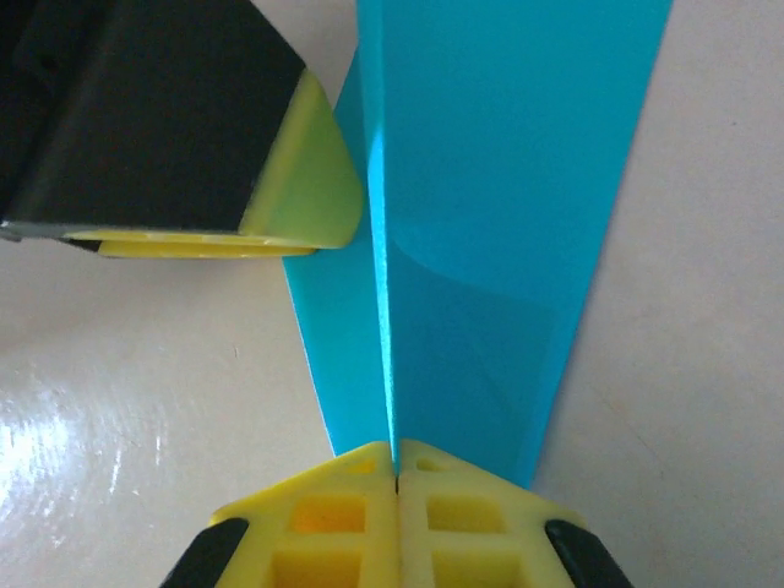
**Question:** For a straight-on approach to the paper near column 491, row 210, what lateral and vertical repositioning does the gripper need first? A rough figure will do. Reply in plain English.
**Answer:** The end effector points straight at the paper near column 491, row 210 after shifting 2 centimetres right and 4 centimetres up.

**Question:** what depth is the paper near column 491, row 210 at
A rough figure will do. Reply in plain English.
**Answer:** The distance between the lens and the paper near column 491, row 210 is 13 centimetres.

